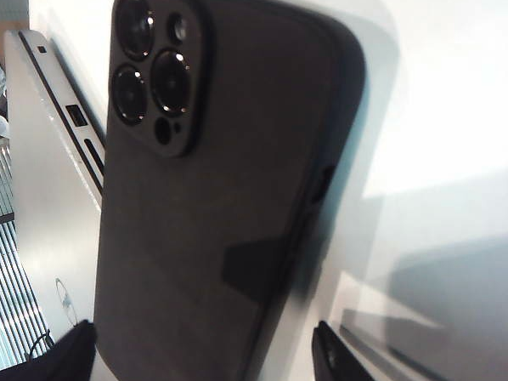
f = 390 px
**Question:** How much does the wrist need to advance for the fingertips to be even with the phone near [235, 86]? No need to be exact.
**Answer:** I'd say 1 inch.

